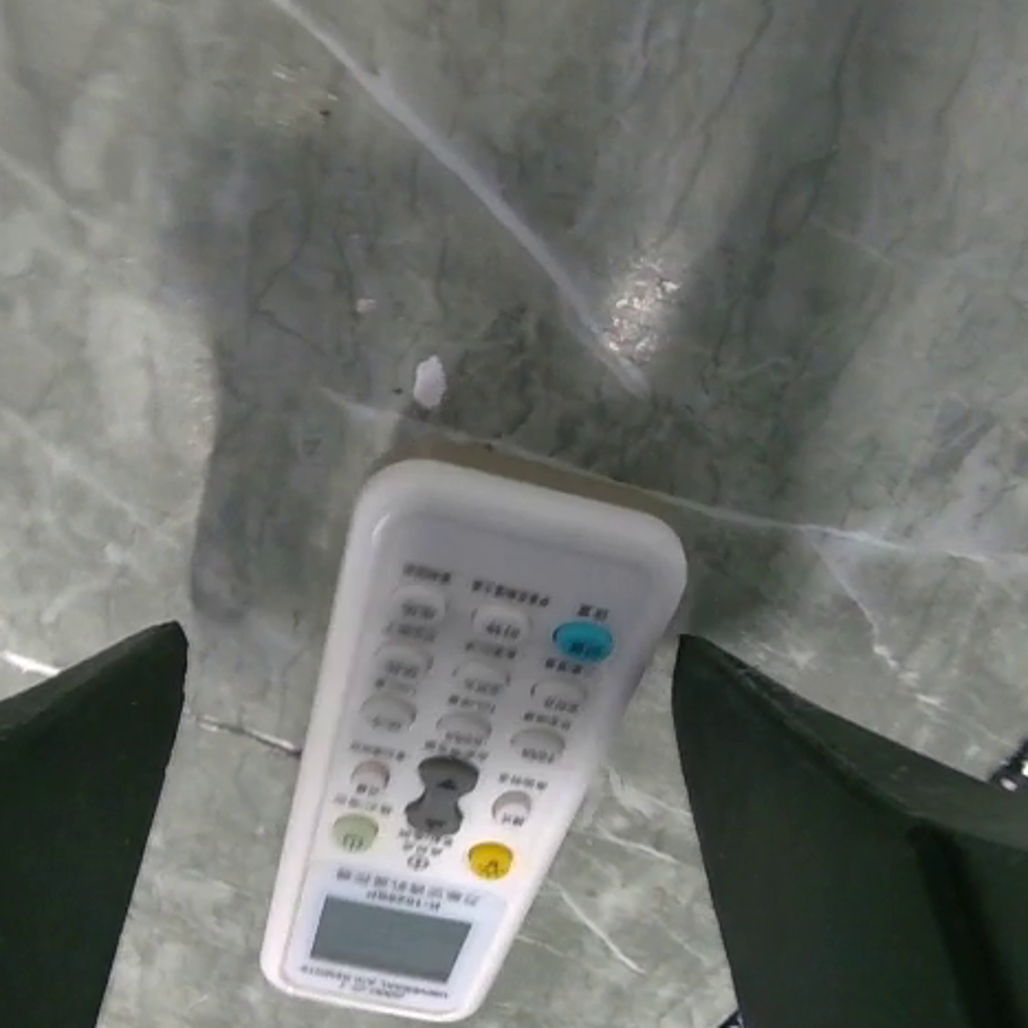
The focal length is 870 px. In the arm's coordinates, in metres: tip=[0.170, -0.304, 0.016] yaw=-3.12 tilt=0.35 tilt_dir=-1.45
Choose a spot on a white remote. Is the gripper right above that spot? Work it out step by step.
White remote: pixel (505, 606)
Where the gripper would land: (431, 636)
Gap right in the picture ≈ 0.011 m
Gap up in the picture ≈ 0.019 m
Picture right, in the arm's axes = (cos(yaw), sin(yaw)) = (cos(-3.12), sin(-3.12)) = (-1.000, -0.022)
Picture up, in the arm's axes = (-sin(yaw), cos(yaw)) = (0.022, -1.000)
Move = gap right × picture right + gap up × picture up = 0.011 × (-1.000, -0.022) + 0.019 × (0.022, -1.000) = (-0.011, -0.019) m
New position = tip + move = (0.170, -0.304) + (-0.011, -0.019) = (0.159, -0.323) m
Distance to move = √((-0.011)² + (-0.019)²) = 0.022 m
Lined up (within 0.02 m)? 0.022 ≥ 0.02, so no
